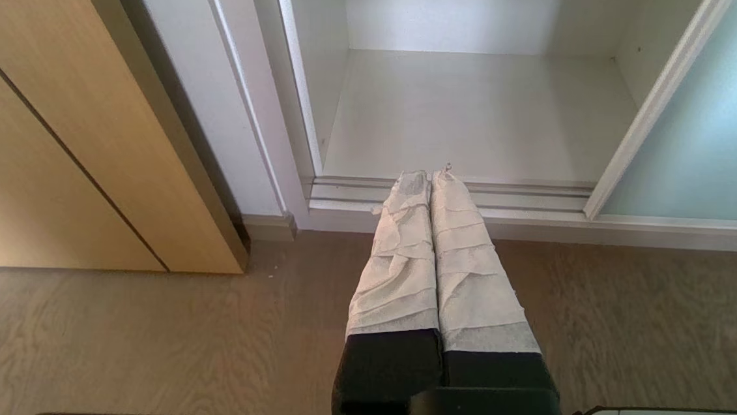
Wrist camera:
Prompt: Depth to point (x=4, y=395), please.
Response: 0.78m.

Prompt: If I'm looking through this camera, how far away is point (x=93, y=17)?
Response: 0.45m.

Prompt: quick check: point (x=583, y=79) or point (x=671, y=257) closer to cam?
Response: Point (x=671, y=257).

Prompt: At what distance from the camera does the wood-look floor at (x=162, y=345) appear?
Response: 0.82m.

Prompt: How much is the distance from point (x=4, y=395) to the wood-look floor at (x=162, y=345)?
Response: 0.27m.

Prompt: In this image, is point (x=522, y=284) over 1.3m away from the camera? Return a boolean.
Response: False

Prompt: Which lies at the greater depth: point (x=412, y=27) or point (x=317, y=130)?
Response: Point (x=412, y=27).

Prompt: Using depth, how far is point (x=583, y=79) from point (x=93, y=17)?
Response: 1.12m.

